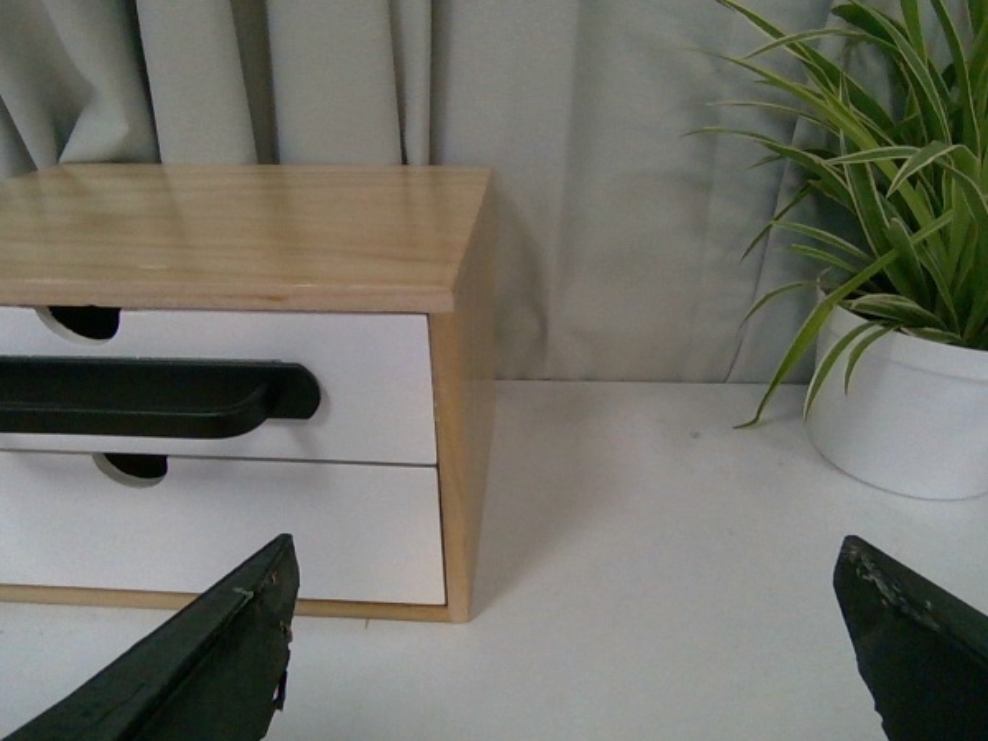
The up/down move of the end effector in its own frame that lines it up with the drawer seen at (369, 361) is 61 mm down.
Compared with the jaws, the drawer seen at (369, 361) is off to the left.
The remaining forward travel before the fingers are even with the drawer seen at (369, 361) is 187 mm.
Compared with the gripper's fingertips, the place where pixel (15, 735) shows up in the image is lower.
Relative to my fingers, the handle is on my left.
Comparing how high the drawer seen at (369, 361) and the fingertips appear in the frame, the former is higher.
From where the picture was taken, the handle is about 285 mm away.
